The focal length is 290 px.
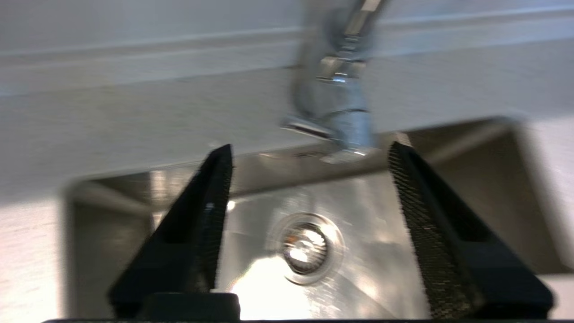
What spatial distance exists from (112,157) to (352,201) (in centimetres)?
39.8

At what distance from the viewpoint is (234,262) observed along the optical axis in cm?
49.5

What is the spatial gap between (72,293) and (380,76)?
0.406 meters

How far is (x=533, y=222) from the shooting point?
0.363m

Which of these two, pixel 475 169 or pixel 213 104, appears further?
pixel 475 169

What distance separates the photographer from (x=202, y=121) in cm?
32.4

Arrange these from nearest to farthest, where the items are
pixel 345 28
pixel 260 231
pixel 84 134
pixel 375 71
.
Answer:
pixel 345 28
pixel 84 134
pixel 375 71
pixel 260 231

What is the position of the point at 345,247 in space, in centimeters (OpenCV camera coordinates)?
(10.6, 14.9, 52.8)

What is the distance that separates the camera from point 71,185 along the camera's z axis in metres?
0.289

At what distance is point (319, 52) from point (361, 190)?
358 millimetres

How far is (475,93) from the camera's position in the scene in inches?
15.11

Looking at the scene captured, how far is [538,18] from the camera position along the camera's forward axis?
35.6 cm

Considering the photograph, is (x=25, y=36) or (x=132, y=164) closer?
(x=25, y=36)

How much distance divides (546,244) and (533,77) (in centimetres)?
22.7

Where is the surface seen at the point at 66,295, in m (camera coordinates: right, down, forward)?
(-0.204, 0.120, 0.265)

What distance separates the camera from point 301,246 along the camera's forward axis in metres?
0.519

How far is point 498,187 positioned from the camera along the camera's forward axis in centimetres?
39.9

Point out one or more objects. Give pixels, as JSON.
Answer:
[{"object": "side lever", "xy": [305, 127]}]
